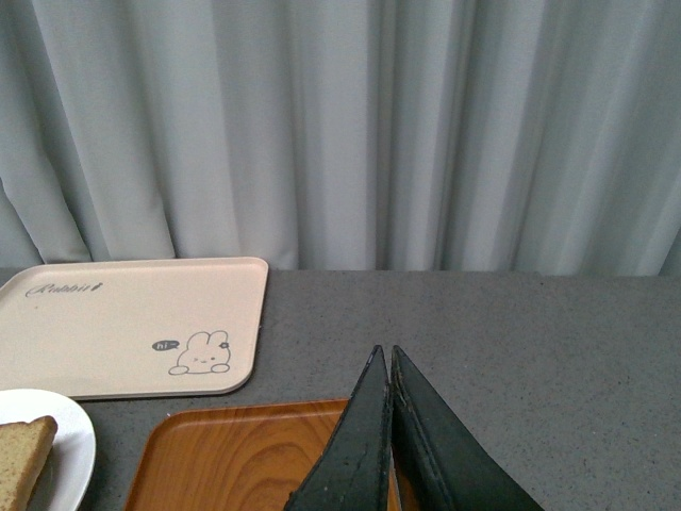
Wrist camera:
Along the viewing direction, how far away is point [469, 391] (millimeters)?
457 millimeters
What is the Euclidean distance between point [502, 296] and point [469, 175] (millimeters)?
184 millimeters
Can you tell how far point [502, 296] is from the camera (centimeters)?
61.0 centimeters
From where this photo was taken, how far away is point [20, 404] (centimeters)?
40.6 centimeters
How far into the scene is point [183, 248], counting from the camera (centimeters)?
66.7 centimeters
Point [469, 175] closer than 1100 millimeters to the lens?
yes
